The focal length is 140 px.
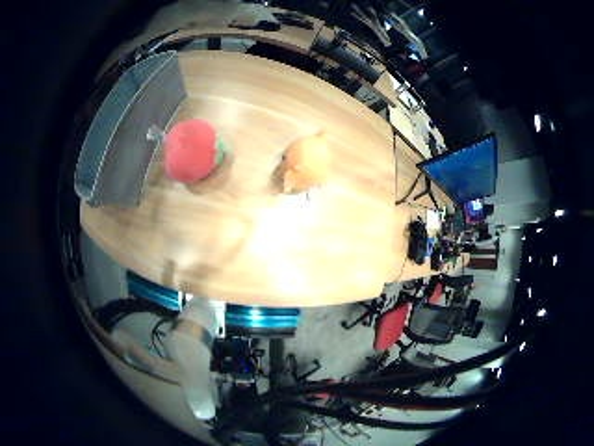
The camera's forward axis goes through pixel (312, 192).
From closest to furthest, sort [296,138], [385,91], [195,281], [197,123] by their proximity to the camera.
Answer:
[197,123]
[195,281]
[296,138]
[385,91]

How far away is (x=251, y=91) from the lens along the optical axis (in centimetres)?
31.9

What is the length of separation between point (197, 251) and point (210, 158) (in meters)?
0.193

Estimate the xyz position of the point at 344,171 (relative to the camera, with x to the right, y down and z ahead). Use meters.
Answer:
(0.104, -0.090, 0.407)

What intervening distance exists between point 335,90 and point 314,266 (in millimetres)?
620

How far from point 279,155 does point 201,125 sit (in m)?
0.189

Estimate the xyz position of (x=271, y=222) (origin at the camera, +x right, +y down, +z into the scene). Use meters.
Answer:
(-0.085, 0.045, 0.308)

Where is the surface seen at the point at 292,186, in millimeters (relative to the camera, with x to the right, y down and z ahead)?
(-34, -30, 272)

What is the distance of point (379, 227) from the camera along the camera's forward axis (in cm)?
44.1

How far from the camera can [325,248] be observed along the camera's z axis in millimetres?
352

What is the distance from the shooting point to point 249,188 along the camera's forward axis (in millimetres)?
297

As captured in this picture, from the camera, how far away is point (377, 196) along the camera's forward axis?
17.92 inches

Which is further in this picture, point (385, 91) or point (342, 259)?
point (385, 91)

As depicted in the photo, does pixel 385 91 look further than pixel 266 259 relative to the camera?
Yes

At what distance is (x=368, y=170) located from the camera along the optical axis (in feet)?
1.485

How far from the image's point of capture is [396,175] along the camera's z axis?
59.4 centimetres

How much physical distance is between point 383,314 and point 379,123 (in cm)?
127.0

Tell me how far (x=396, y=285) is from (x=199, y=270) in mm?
2163

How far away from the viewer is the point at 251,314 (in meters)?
0.313

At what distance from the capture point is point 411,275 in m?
0.586

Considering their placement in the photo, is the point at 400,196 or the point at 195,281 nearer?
the point at 195,281

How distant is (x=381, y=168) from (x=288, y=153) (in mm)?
392

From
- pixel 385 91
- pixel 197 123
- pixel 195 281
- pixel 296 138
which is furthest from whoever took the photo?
pixel 385 91
